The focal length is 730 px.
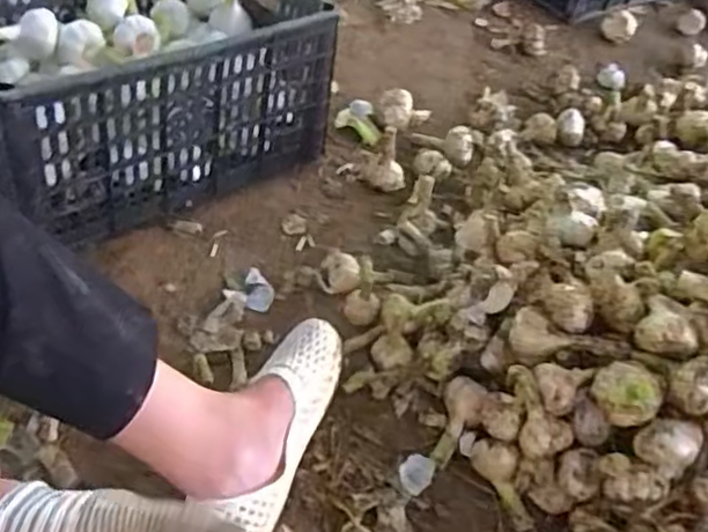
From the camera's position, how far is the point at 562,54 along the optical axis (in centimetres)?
141.2

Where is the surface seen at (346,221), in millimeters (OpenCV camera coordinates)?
(-10, -59, 962)

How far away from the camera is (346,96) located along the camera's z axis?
1.236 metres

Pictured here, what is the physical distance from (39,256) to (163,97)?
1.010 ft

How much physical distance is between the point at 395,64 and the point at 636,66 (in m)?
0.507

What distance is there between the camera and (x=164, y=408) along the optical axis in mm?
587

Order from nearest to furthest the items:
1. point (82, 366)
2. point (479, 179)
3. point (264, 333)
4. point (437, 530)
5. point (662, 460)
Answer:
point (82, 366)
point (662, 460)
point (437, 530)
point (264, 333)
point (479, 179)

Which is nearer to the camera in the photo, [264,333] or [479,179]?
[264,333]

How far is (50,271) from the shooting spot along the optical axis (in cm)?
53.6

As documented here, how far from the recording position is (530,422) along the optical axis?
68.3cm

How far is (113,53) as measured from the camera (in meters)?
0.891

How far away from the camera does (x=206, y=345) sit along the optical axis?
0.790m

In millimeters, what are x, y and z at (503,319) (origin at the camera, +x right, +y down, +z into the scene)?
(154, 55, 756)

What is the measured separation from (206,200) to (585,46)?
2.913ft

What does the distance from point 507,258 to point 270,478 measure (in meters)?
0.345

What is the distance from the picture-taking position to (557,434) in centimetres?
67.8

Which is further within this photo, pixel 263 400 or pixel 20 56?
pixel 20 56

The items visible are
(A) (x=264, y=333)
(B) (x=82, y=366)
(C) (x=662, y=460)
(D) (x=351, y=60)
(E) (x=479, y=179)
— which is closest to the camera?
(B) (x=82, y=366)

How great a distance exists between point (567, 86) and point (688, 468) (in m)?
0.774

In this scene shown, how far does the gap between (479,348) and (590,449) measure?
14.5 centimetres

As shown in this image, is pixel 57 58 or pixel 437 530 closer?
pixel 437 530

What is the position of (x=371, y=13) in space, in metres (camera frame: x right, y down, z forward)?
(0.035, -0.490, 1.405)

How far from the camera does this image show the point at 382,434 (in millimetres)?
765
